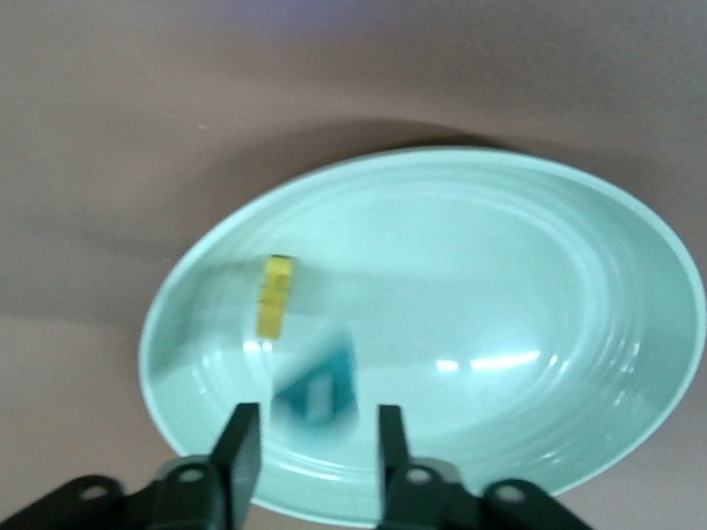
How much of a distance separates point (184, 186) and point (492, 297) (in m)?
0.12

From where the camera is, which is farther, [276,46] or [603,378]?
[603,378]

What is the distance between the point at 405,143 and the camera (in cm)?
16.1

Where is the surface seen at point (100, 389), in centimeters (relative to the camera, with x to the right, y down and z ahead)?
(-11.2, 5.5, 23.4)

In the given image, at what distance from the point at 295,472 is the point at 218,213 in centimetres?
13.6

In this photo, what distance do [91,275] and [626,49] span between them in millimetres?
192

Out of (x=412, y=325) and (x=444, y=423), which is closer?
(x=412, y=325)

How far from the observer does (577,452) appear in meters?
0.23

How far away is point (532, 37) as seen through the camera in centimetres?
14.2

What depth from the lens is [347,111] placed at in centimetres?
15.5

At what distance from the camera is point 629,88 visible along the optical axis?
0.15 metres

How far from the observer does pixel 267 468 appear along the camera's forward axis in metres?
0.24

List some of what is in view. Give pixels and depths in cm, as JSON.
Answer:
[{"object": "green plate", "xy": [569, 270], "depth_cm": 18.3}, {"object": "teal letter", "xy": [320, 389], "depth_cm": 21.6}]

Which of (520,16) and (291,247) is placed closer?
(520,16)

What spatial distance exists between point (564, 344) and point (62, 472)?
255mm

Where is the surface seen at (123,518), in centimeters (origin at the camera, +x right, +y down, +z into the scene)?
(-4.8, 5.3, 11.2)

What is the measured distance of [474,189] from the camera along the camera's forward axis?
162mm

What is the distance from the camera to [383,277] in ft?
0.61
